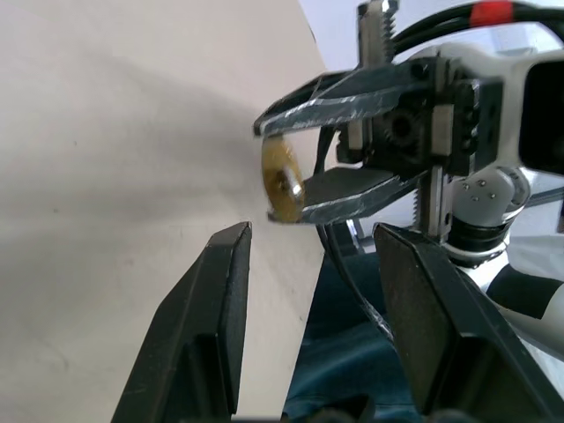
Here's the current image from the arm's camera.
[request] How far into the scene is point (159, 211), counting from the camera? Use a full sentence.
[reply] Along the camera's viewing axis, point (159, 211) is 18 centimeters out.
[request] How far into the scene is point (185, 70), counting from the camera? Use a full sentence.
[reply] Along the camera's viewing axis, point (185, 70) is 23 centimeters out.
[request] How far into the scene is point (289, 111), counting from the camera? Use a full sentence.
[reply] Along the camera's viewing axis, point (289, 111) is 9 centimeters out.
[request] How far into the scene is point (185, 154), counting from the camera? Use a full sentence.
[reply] Along the camera's viewing axis, point (185, 154) is 21 centimeters out.
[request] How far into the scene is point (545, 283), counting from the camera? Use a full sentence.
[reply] Along the camera's viewing axis, point (545, 283) is 30 centimeters out.
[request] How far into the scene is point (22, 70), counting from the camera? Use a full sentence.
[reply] Along the camera's viewing axis, point (22, 70) is 14 centimeters out.
